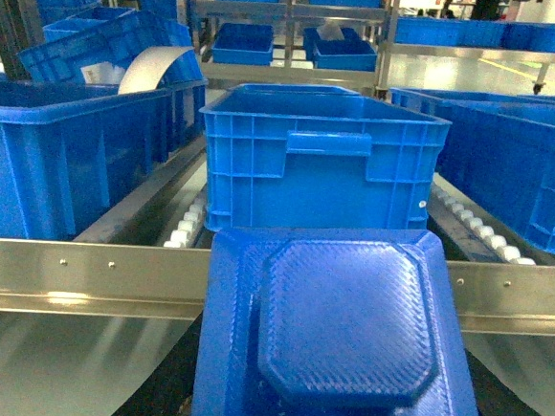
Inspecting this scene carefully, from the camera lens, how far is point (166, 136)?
0.92 metres

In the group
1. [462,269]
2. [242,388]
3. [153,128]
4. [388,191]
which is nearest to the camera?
[242,388]

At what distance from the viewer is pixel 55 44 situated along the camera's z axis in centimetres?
87.7

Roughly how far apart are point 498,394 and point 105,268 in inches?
18.38

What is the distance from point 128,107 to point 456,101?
0.68 metres

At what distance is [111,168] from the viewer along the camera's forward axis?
597 mm

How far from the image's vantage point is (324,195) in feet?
1.69

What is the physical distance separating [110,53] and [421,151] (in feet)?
2.43

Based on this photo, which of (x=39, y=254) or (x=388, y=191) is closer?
(x=39, y=254)

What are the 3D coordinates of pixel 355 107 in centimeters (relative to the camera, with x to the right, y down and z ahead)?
(17.9, -23.0, 89.0)

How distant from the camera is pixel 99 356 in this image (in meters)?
0.78

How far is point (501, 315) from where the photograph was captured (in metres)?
0.48

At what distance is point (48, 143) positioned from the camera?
0.43 m

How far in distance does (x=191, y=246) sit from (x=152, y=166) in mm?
316

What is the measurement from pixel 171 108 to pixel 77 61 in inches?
9.16

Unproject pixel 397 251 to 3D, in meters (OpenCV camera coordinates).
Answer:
(0.021, 0.008, 0.067)

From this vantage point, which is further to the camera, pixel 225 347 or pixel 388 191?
pixel 388 191

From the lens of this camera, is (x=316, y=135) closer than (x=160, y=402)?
No

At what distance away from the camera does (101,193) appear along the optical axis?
574mm

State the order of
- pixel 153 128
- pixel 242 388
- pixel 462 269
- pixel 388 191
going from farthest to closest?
pixel 153 128 → pixel 388 191 → pixel 462 269 → pixel 242 388

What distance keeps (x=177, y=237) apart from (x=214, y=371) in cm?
49.6

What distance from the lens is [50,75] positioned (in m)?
0.92

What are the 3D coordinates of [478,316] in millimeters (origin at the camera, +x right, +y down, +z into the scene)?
(258, 139, 483)
